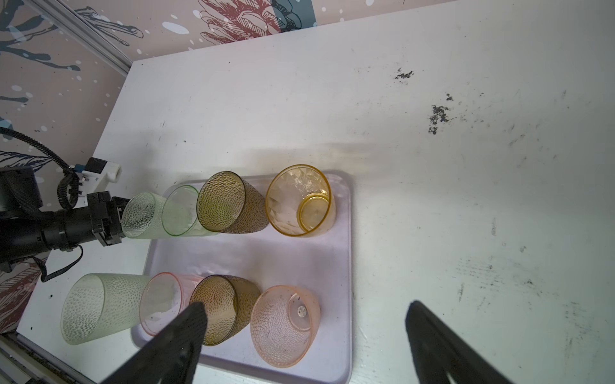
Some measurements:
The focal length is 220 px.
### depth check: the surface at (514, 335) vs the surface at (315, 82), which is farther
The surface at (315, 82)

### Tell me the distance from the viewpoint to the surface at (531, 111). No need to be exact.
288 millimetres

### Length of the straight line joining the surface at (184, 275) and the surface at (531, 111)? No need to be exact.
576 millimetres

### Give me the range from the camera to the surface at (295, 284). No need to be exact.
317 millimetres

### Which is more close to camera, the surface at (406, 79) or the surface at (197, 316)?
The surface at (197, 316)

### What's the depth of the surface at (184, 275) in this frame? No need to be exact.
380 millimetres

### How far do you reckon the surface at (197, 316) is from the surface at (406, 79)? No need to be exact.
406 millimetres

